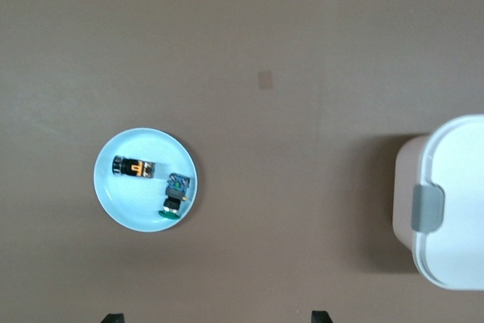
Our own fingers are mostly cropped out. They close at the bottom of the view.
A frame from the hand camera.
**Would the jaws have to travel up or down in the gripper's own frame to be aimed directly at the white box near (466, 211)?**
up

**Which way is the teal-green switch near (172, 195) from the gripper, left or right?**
left

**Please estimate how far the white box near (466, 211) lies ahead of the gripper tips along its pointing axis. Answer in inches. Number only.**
9.6

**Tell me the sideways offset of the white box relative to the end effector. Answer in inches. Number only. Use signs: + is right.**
12.0

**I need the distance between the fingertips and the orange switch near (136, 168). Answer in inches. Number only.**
16.6

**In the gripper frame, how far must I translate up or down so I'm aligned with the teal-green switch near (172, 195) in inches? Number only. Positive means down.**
-1.3

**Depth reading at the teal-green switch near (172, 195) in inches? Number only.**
21.4

